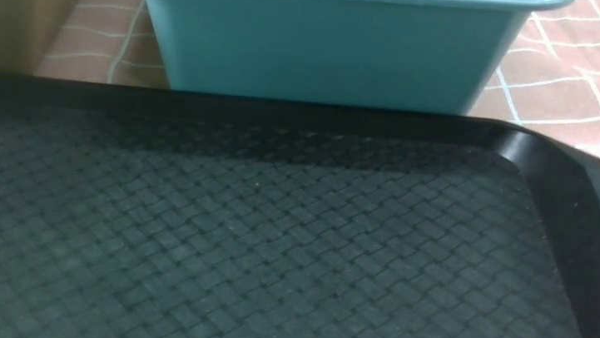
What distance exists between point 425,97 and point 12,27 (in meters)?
0.228

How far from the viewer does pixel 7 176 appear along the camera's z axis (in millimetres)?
361

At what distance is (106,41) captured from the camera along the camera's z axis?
1.618ft

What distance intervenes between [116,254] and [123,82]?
156mm

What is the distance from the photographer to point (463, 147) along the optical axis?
421mm

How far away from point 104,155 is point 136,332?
0.402ft

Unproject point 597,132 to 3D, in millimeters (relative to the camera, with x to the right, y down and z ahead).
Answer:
(168, -20, 447)

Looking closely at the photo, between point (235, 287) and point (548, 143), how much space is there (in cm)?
18.5

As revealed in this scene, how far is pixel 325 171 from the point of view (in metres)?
0.390

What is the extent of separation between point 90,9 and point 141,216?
0.238m

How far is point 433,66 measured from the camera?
407mm

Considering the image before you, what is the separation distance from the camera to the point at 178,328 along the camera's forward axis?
293 millimetres

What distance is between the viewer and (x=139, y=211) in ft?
1.143

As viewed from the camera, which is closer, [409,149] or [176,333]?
[176,333]

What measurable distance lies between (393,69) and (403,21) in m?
0.034

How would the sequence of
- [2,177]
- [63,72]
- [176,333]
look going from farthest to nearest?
[63,72] → [2,177] → [176,333]

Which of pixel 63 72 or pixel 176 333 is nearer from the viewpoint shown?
pixel 176 333

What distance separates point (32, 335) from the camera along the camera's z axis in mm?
281

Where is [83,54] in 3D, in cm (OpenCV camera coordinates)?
(-13.8, -7.3, 47.6)

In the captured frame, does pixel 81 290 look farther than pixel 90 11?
No

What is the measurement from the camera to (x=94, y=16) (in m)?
0.519

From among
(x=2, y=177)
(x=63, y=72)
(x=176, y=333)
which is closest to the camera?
(x=176, y=333)

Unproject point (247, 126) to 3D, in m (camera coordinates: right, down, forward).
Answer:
(-0.029, -0.024, 0.416)
